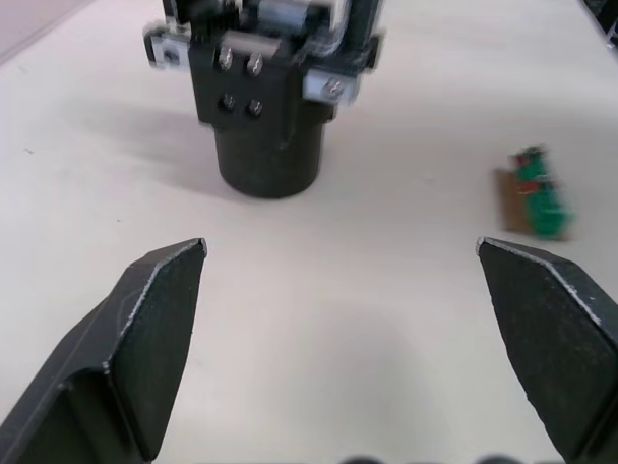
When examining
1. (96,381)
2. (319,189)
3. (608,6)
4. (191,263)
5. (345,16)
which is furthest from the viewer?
(608,6)

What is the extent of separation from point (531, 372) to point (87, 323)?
82 millimetres

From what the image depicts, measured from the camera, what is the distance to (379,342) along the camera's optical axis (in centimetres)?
13.9

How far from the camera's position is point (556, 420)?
0.236ft

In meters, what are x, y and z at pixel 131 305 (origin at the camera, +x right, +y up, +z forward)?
(-0.029, -0.012, 0.065)

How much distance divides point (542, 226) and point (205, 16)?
15.9cm

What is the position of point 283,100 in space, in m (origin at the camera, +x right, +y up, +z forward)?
(-0.009, 0.045, 0.137)

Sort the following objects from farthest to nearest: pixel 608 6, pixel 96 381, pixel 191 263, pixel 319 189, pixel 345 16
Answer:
pixel 608 6 → pixel 319 189 → pixel 345 16 → pixel 191 263 → pixel 96 381

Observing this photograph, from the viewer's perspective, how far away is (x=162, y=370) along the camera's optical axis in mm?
73

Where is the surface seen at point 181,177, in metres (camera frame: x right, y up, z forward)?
(-0.061, 0.026, 0.192)

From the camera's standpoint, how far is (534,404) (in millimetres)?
78

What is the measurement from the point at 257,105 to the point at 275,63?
0.064ft

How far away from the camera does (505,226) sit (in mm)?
179

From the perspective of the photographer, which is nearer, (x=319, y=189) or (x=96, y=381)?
(x=96, y=381)

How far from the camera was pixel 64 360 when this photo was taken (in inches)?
2.29

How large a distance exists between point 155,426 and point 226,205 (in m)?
0.123

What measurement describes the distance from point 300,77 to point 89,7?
270 mm

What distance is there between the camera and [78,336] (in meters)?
0.062

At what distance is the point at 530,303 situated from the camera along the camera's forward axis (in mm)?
79

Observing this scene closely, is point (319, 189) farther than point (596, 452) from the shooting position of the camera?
Yes

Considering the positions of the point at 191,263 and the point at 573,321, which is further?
the point at 191,263

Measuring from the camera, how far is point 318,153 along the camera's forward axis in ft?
0.602
